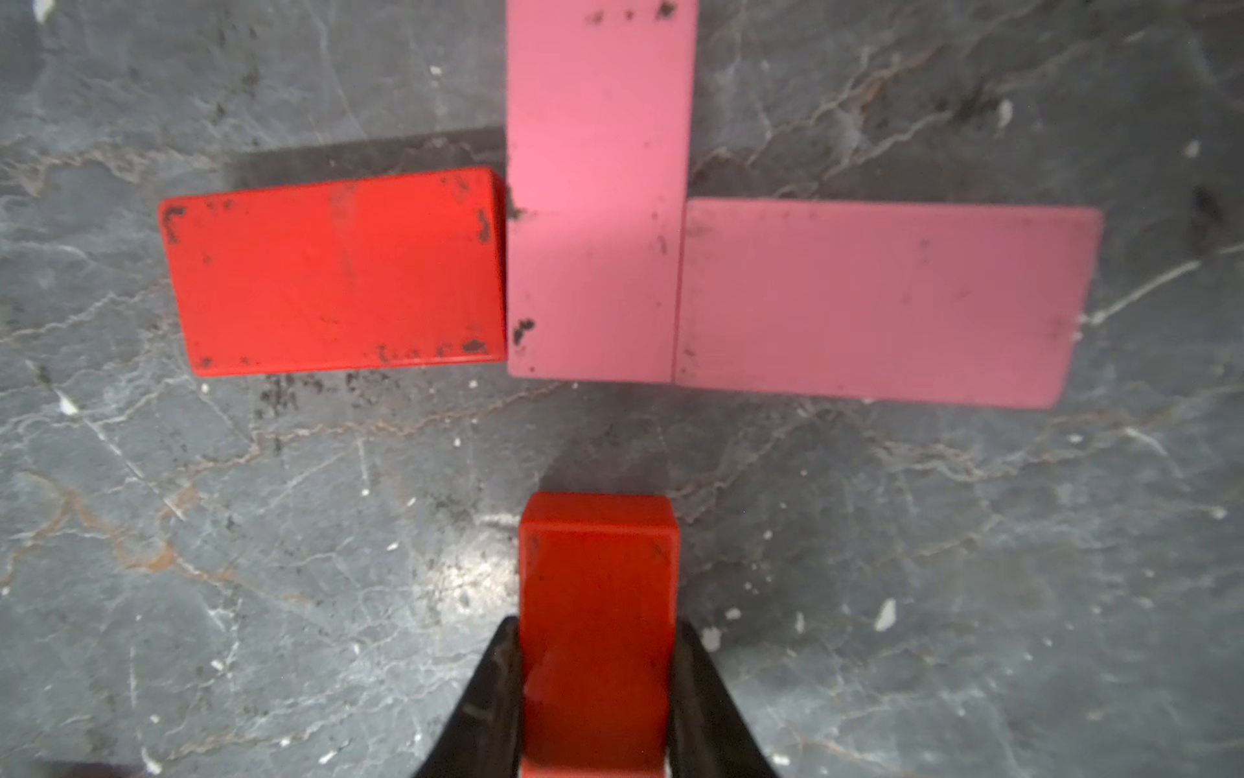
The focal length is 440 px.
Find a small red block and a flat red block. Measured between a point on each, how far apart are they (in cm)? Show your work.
Small red block: pixel (596, 559), depth ≈ 8.1 cm
Flat red block: pixel (334, 269), depth ≈ 7.6 cm
Difference across the image ≈ 6.7 cm
Depth difference = 8.1 - 7.6 = 0.5 cm
Total distance = √(difference across the image² + depth difference²) = √(6.7² + 0.5²) = 6.7 cm
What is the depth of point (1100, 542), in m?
0.09
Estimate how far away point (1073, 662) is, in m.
0.09
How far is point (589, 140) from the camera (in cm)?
6.9
